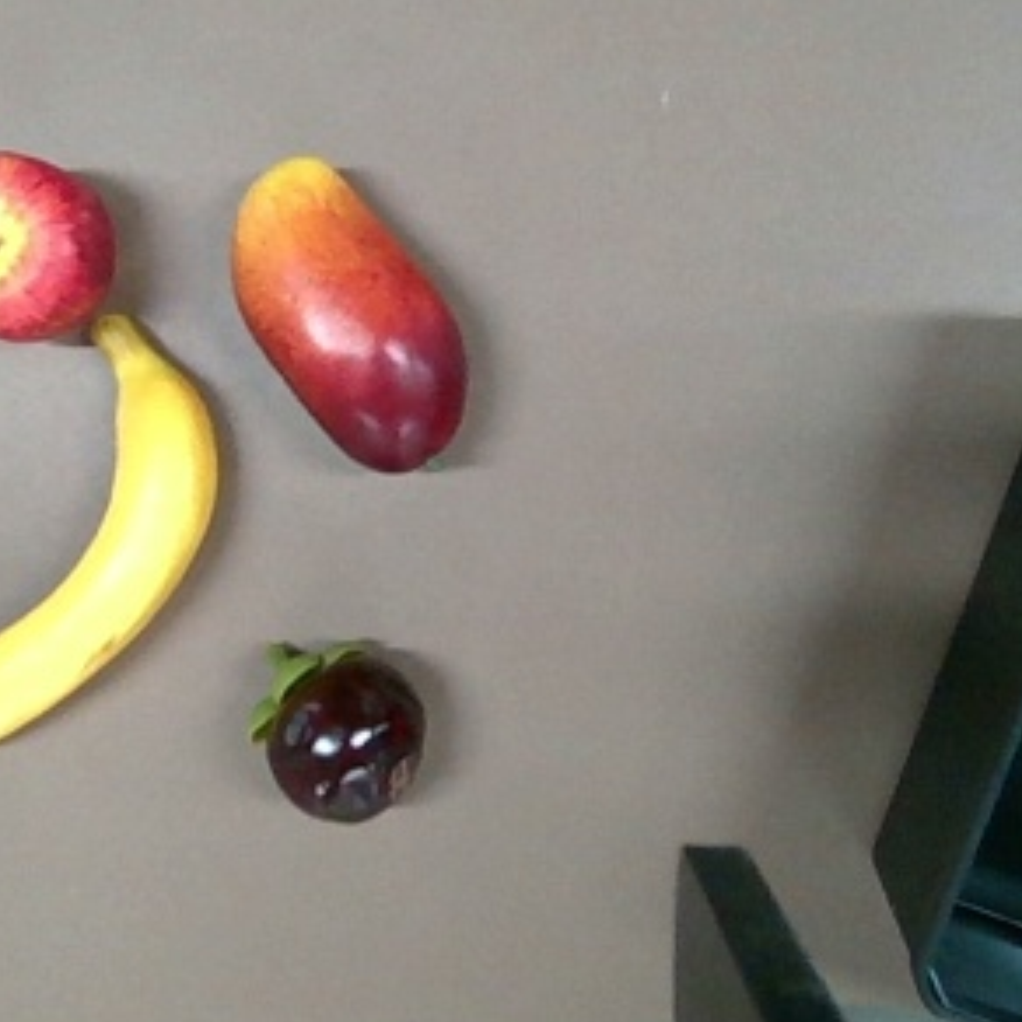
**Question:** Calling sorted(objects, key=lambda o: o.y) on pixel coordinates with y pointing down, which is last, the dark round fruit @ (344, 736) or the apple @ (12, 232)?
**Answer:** The dark round fruit.

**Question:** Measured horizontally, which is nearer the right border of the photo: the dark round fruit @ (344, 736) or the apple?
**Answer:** The dark round fruit.

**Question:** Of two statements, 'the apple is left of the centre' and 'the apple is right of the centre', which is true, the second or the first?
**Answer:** The first.

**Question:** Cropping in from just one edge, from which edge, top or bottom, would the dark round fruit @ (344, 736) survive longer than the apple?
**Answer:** Top.

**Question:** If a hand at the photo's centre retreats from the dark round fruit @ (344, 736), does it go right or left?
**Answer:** Right.

